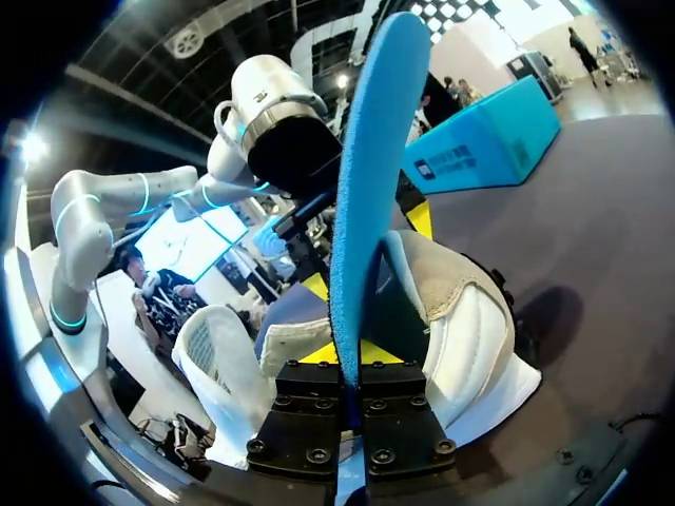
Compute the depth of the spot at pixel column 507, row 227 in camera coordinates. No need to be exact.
23 cm
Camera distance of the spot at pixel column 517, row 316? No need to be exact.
14 cm
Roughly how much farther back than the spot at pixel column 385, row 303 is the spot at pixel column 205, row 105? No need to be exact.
334 cm
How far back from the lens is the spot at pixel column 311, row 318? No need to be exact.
44 cm
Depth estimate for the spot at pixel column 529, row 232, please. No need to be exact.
19 cm
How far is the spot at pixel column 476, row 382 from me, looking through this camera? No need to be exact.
8 cm
